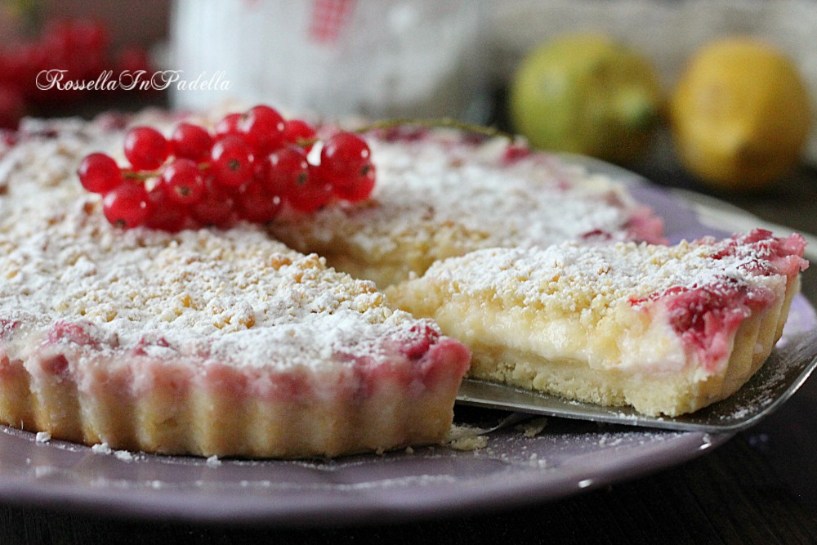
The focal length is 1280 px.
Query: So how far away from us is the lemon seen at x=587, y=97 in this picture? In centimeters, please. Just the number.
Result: 50.1
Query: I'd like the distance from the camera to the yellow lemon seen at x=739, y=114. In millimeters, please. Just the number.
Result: 474
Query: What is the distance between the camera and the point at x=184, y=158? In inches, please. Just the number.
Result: 13.1
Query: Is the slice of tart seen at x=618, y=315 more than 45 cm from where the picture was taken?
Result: no
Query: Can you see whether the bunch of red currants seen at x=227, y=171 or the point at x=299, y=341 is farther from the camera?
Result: bunch of red currants seen at x=227, y=171
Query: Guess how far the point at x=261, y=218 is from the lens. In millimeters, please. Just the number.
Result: 332
